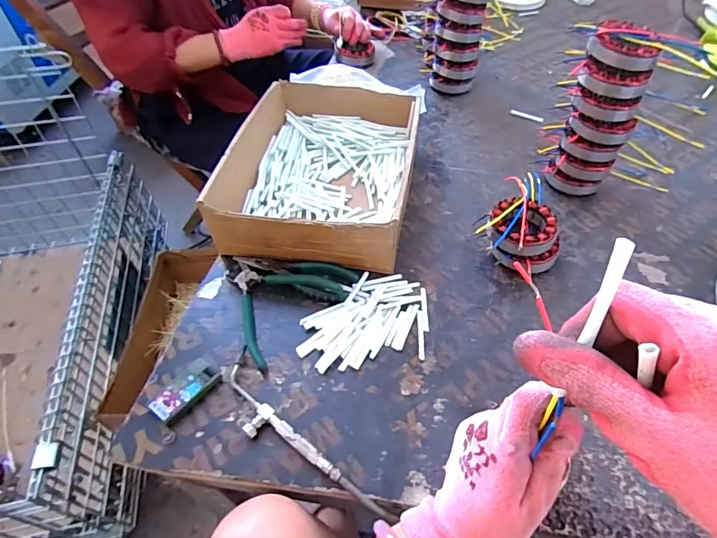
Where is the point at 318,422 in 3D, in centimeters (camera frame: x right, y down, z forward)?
(-3.9, 15.5, 44.7)

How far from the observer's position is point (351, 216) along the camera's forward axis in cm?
63.0

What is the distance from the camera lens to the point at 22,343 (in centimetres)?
109.1

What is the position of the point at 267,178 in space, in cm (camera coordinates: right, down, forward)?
(-13.4, -13.6, 66.8)

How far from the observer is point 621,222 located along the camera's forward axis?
0.618m

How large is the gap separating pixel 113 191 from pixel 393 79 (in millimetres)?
674

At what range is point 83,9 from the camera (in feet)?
2.620

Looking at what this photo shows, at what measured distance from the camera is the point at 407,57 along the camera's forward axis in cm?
98.4

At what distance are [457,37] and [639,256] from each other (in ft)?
1.650

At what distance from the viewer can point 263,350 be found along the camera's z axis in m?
0.504

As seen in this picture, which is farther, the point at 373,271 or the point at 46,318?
the point at 46,318

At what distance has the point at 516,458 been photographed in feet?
0.825

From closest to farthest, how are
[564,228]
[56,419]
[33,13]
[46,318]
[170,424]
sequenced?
[170,424] → [564,228] → [56,419] → [33,13] → [46,318]

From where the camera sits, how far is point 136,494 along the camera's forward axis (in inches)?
33.39

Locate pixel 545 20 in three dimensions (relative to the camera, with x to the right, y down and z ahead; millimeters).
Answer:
(503, -667, 1134)

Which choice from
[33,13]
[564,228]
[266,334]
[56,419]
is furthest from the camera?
[33,13]

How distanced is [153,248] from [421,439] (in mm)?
1006

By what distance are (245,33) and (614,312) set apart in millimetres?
893

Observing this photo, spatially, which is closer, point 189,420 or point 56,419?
point 189,420

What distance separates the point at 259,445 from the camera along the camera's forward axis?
1.431 ft

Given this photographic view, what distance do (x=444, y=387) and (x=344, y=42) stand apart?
0.778 m

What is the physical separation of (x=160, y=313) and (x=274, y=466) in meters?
0.620
